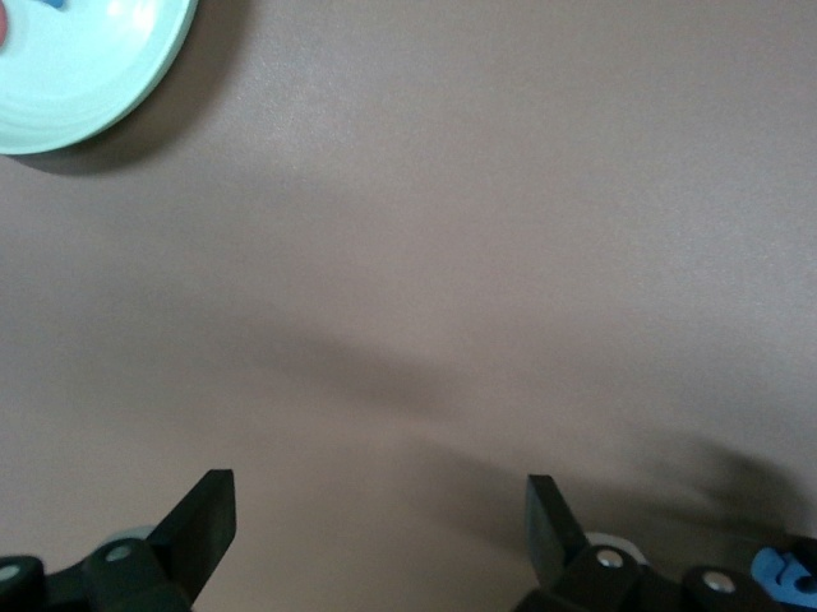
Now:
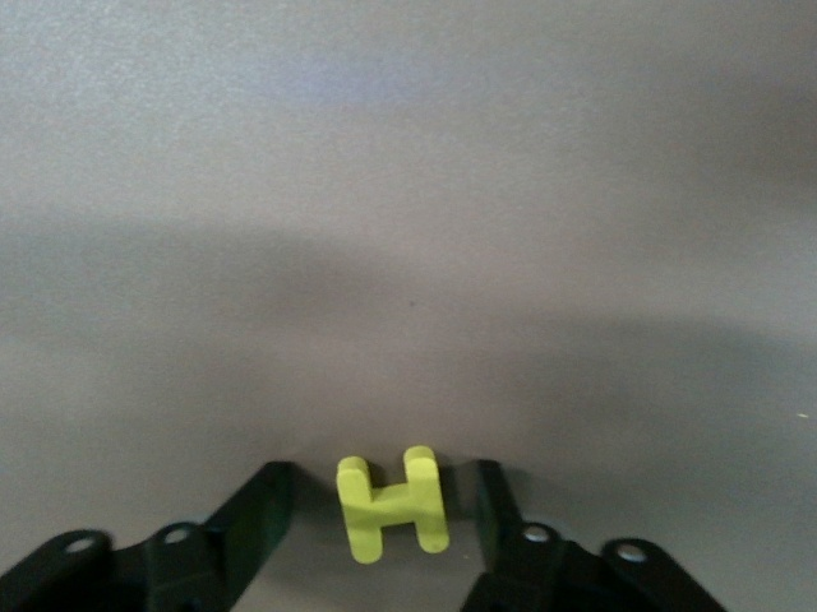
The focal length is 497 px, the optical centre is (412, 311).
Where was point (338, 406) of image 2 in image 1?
out of view
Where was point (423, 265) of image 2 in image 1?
out of view
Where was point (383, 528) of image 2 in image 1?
out of view
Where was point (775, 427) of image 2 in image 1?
out of view
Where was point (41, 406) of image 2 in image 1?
out of view
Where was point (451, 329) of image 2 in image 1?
out of view
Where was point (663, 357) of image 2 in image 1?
out of view
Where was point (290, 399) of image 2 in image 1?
out of view
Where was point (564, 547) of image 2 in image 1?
on the gripper
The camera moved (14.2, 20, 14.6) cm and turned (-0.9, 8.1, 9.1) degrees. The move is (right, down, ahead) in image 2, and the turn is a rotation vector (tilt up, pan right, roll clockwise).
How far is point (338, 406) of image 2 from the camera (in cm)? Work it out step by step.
Same point in image 1: out of view, so can't triangulate
Depth: about 14.5 cm
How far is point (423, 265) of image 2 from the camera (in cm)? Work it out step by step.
Same point in image 1: out of view, so can't triangulate
Depth: about 13.7 cm
